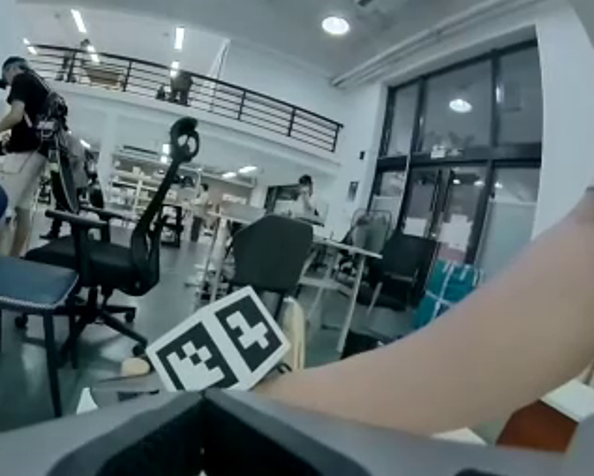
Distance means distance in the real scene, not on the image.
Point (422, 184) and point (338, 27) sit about 328 cm from each other.
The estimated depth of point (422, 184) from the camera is 522 cm.
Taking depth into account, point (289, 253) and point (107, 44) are 614 cm apart.
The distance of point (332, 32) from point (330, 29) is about 12 cm.
